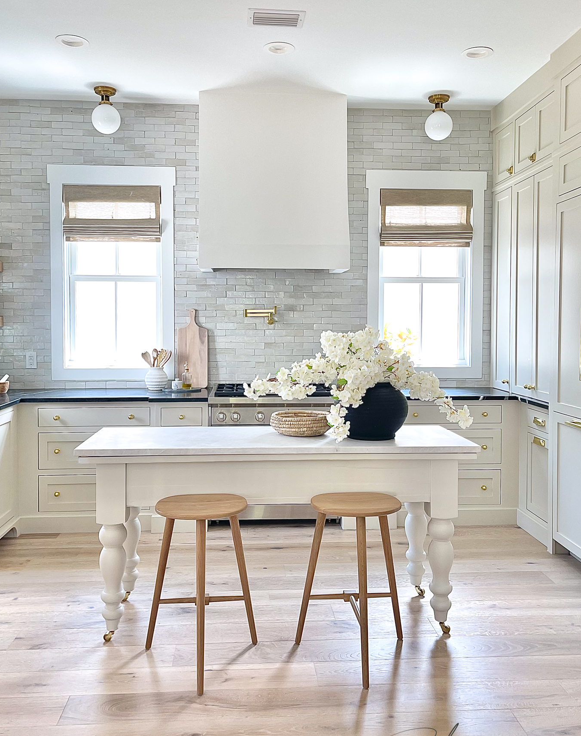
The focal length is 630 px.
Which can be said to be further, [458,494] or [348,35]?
[458,494]

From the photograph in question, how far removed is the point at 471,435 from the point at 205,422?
1.84 metres

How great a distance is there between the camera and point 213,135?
436cm

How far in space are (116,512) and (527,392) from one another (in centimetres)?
290

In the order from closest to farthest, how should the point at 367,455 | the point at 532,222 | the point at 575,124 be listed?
the point at 367,455 < the point at 575,124 < the point at 532,222

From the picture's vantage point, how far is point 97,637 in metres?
2.74

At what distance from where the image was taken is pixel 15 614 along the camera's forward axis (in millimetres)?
2990

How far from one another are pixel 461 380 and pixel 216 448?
9.66ft

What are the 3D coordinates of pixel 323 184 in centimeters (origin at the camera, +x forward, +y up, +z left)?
(442, 128, -23)

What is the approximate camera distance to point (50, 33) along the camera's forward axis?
11.7 ft

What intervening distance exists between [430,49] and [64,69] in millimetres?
2329

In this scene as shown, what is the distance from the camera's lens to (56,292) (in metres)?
4.70

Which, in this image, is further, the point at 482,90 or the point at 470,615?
the point at 482,90

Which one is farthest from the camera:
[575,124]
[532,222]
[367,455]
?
[532,222]

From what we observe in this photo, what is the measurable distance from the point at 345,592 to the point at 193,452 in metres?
0.88

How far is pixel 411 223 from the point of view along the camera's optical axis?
489 centimetres

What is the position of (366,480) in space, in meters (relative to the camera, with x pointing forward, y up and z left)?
(2.67, -0.48, -0.32)

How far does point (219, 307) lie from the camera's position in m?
4.84

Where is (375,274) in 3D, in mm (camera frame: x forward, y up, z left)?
(4910, 725, -657)

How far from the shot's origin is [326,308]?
193 inches

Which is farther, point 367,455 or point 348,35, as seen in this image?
point 348,35

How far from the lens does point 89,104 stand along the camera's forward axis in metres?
4.67

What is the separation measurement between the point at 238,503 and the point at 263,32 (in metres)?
2.67
